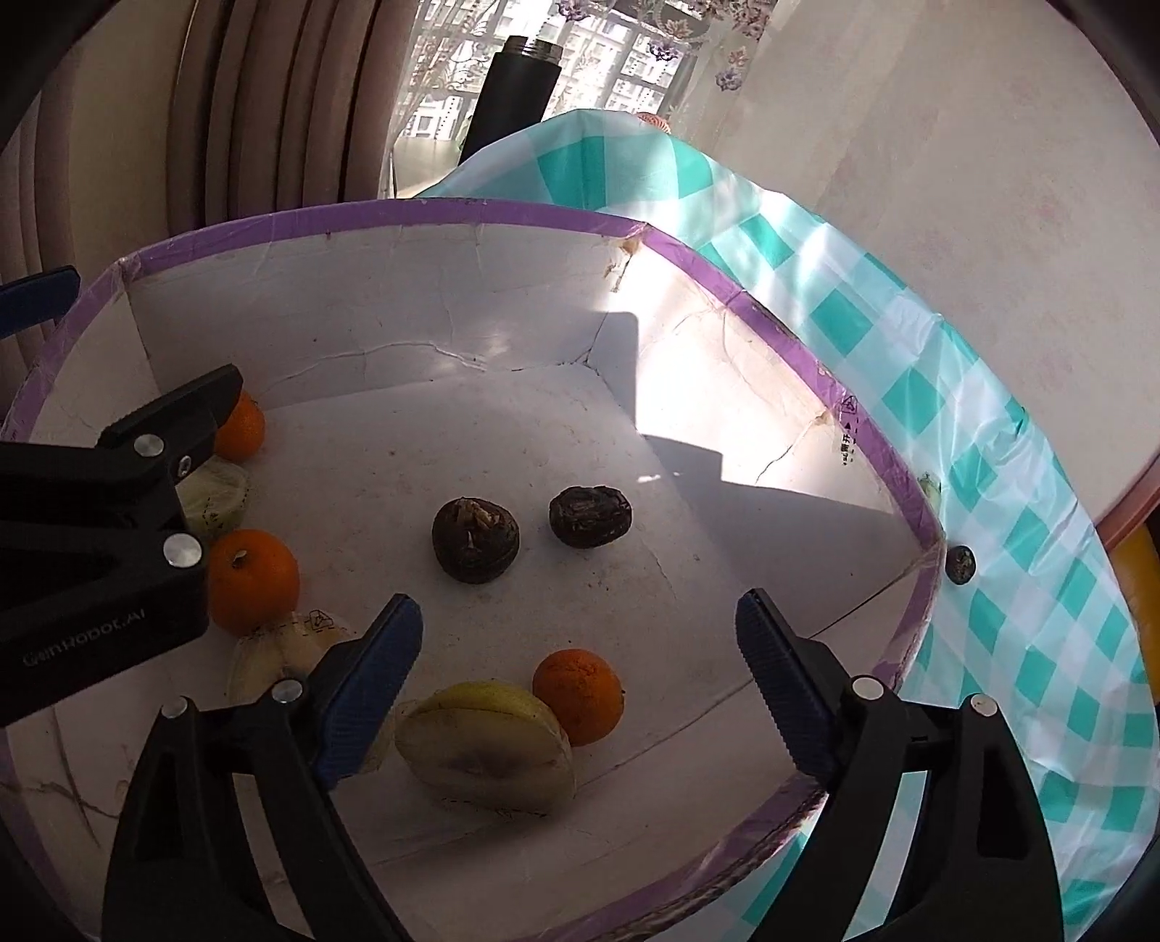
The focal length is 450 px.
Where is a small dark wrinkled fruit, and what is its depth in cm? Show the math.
Location: (473, 531)
Edge pixels: (432, 540), (518, 540)
Size in the image = 518 - 432 = 86 px
True size ≈ 3.9 cm
Depth = focal length · true size / size in the image = 450 · 3.9 / 86 = 20.4 cm
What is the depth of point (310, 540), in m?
0.180
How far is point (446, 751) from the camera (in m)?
0.108
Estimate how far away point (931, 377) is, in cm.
34.8
